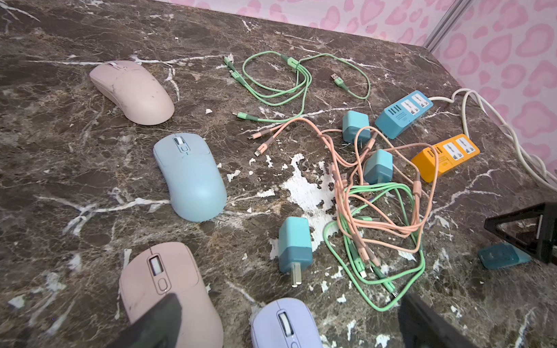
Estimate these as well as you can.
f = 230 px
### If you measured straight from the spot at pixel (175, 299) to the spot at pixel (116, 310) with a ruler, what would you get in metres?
0.161

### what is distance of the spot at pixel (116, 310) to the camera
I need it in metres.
0.202

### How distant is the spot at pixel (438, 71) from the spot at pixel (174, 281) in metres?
0.840

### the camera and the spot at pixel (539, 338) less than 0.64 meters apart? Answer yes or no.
yes

